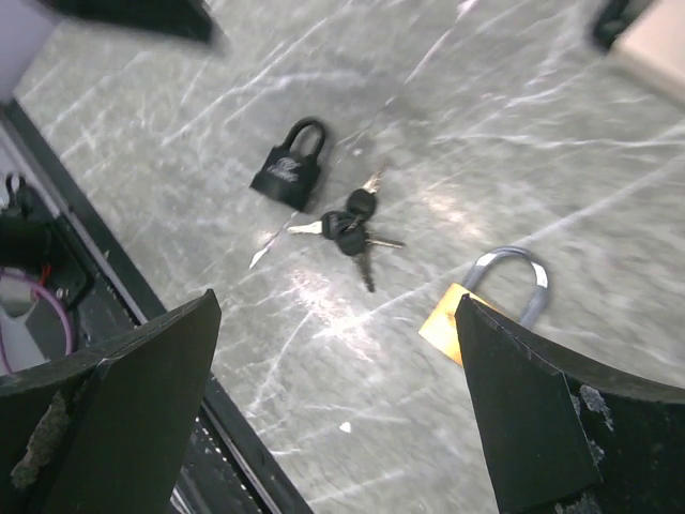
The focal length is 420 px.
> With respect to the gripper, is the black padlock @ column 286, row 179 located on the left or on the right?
left
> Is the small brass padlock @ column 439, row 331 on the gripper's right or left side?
right
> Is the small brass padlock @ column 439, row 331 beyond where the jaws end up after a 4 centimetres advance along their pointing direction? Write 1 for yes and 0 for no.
1
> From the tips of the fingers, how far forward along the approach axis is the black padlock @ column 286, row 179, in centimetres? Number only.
21.5
